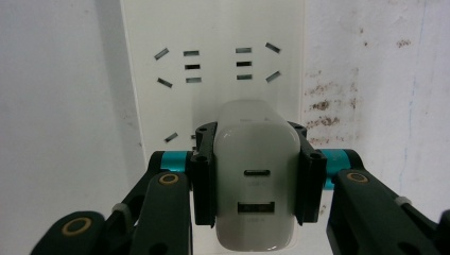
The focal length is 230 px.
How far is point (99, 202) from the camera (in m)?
0.161
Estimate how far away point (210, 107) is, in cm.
11.8
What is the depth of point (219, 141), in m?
0.078
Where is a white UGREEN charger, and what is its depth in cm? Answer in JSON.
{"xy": [257, 141], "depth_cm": 7.7}
